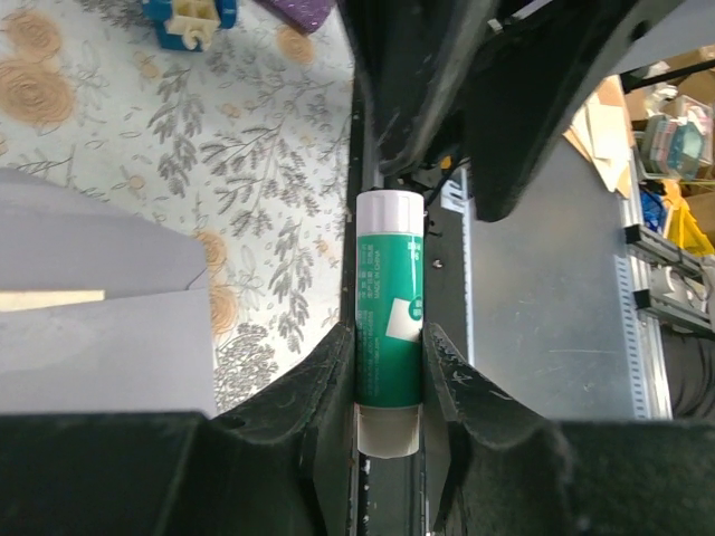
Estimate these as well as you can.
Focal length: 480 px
Quick one: depth of pixel (235, 241)? Reply in plain English.
I'd say 36.9 centimetres.
What's the distance to pixel (663, 385) from the camera position? Reply in plain English.
Maybe 71.6 centimetres.
How far into the scene is pixel (654, 112), counting from the camera? Reply in plain English.
Its depth is about 255.4 centimetres.
How far does pixel (102, 79) lie from the point of view of this shot? Reply in plain English.
It's about 34.2 centimetres away.
How much more depth does pixel (470, 329) have than pixel (78, 400)? Reply in plain English.
Pixel (470, 329) is farther by 19.9 centimetres.
Tell me the distance between the camera and pixel (6, 61). Reply in plain English.
Looks like 31.2 centimetres.
